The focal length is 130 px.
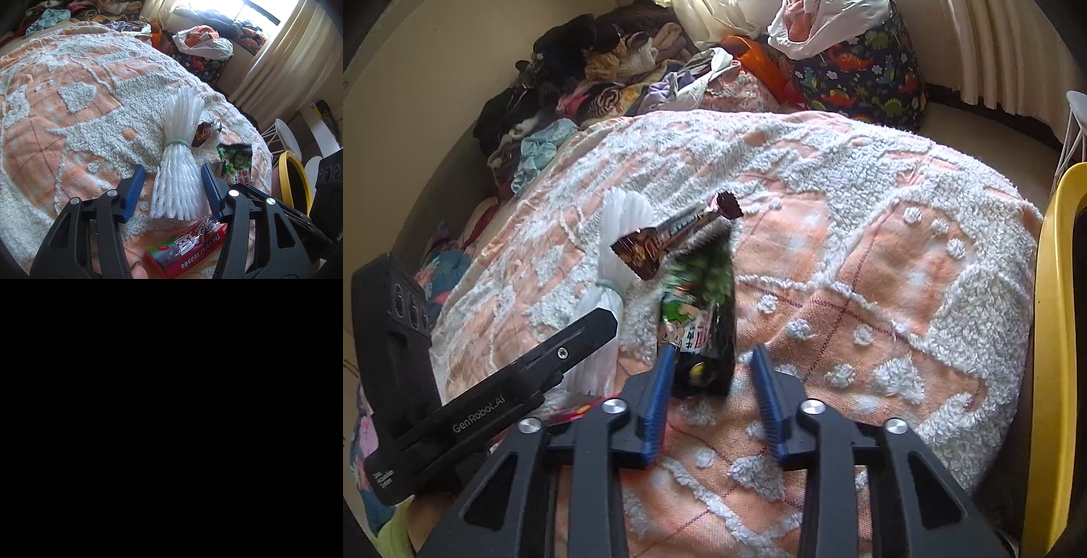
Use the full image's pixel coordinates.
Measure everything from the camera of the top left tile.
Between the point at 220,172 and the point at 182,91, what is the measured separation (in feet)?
0.34

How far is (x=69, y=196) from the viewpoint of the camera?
0.07 meters

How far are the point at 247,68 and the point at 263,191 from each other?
1183 mm

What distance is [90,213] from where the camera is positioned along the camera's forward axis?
0.193 ft

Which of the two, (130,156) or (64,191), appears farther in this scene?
(130,156)

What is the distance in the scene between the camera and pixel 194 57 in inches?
33.66

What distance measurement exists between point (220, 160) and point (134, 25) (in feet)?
4.51

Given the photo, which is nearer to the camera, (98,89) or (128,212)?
(128,212)

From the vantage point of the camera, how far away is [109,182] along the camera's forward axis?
9.7 cm

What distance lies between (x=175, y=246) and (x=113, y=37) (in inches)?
18.12

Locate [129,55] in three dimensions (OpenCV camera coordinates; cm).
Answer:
(-8.2, -16.0, 21.8)

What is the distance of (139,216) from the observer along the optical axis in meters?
0.09

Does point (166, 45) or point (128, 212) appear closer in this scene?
point (128, 212)

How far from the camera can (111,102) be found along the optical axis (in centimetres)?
14.2

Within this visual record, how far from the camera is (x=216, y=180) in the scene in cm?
9.1

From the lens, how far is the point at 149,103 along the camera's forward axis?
6.58 inches

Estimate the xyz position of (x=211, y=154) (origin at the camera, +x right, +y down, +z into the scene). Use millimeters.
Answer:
(50, 23, 159)
